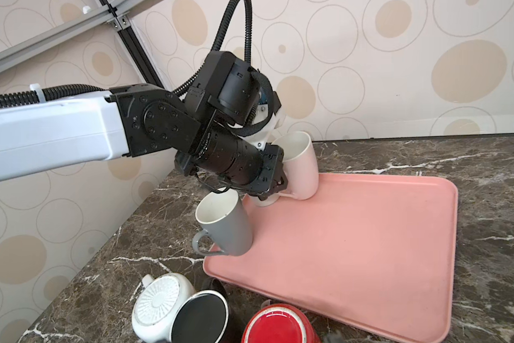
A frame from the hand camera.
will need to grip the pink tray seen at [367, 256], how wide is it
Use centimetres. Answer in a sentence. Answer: The pink tray seen at [367, 256] is approximately 30.5 centimetres in width.
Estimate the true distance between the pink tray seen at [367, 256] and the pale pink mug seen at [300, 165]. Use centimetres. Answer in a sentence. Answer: Going straight from the pink tray seen at [367, 256] to the pale pink mug seen at [300, 165] covers 16.8 centimetres.
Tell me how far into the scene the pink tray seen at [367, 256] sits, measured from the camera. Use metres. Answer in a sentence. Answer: Seen from the camera, the pink tray seen at [367, 256] lies at a depth of 0.416 metres.
